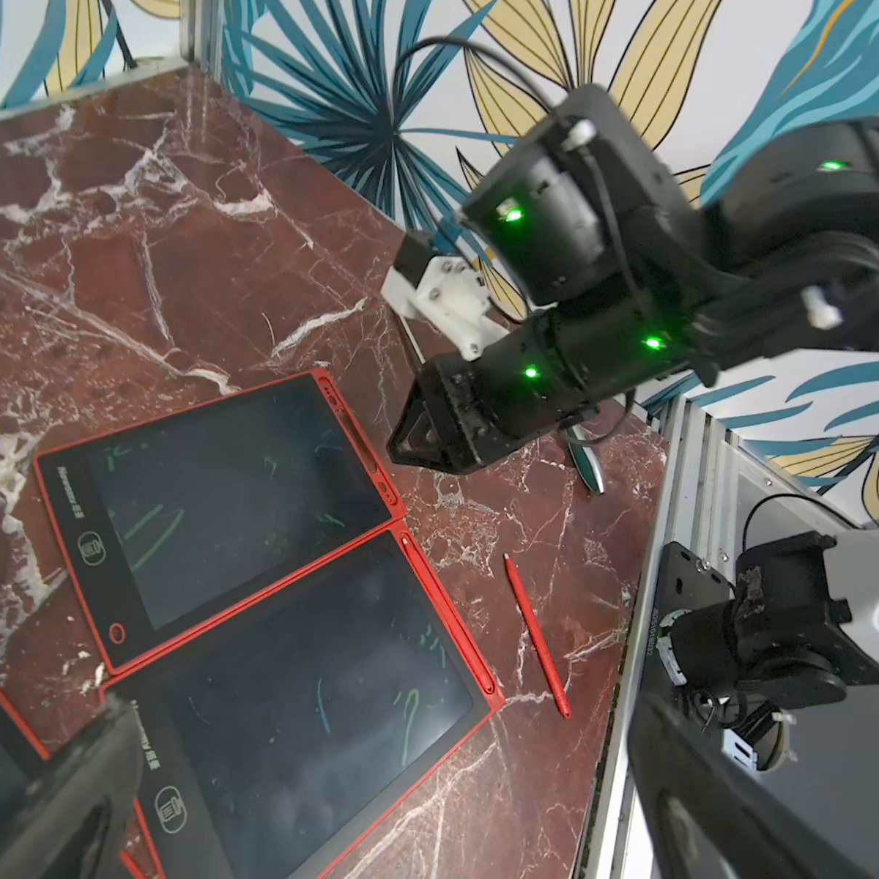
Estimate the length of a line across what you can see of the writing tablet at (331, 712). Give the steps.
Physical size ≈ 22.4 cm
Edge pixels: (140, 817), (470, 637)
Size in pixels = sqrt((470 - 140)^2 + (817 - 637)^2) = 376 px
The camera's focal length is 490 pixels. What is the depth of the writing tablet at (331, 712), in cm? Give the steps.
Depth = focal length * physical size / size in pixels = 490 * 22.4 / 376 = 29.2 cm
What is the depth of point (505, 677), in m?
0.367
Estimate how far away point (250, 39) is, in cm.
60.5
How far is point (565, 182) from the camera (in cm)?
20.2
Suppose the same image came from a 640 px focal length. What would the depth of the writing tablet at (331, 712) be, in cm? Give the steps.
Depth = focal length * physical size / size in pixels = 640 * 22.4 / 376 = 38.1 cm
